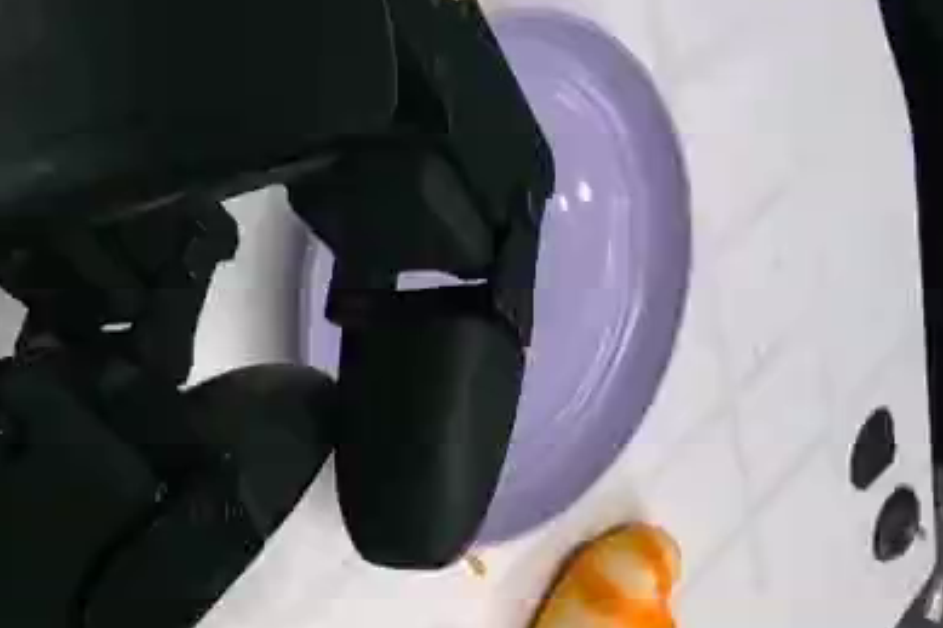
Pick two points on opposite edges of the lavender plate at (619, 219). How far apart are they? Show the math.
Physical size: about 18.7 cm
Edge pixels: (583, 493), (594, 25)
Size in pixels = sqrt((594 - 583)^2 + (493 - 25)^2) = 468 px
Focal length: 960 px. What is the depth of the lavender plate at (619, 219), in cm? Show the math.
Distance from the camera = focal length * physical size / size in pixels = 960 * 18.7 / 468 = 38.4 cm
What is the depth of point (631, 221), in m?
0.41
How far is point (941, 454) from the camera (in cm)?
98.7
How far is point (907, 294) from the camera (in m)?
0.62
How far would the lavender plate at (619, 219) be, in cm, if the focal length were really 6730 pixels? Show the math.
Distance from the camera = focal length * physical size / size in pixels = 6730 * 18.7 / 468 = 268.9 cm
